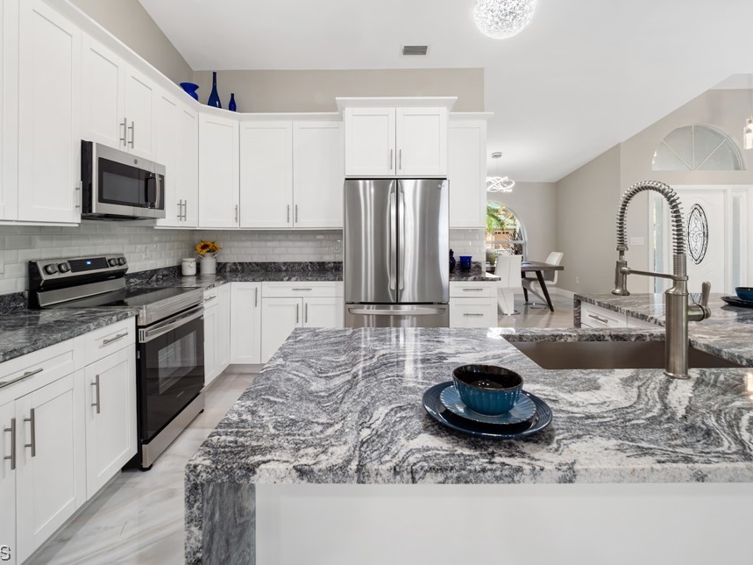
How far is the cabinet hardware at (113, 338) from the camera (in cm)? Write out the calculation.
Endpoints: (102, 343), (128, 333)
Physical span ~ 14.0 cm
Apparent span = sqrt((128 - 102)**2 + (343 - 333)**2) = 28 px
Focal length ~ 360 px
Distance = focal length * physical span / apparent span = 360 * 14.0 / 28 = 180.0 cm
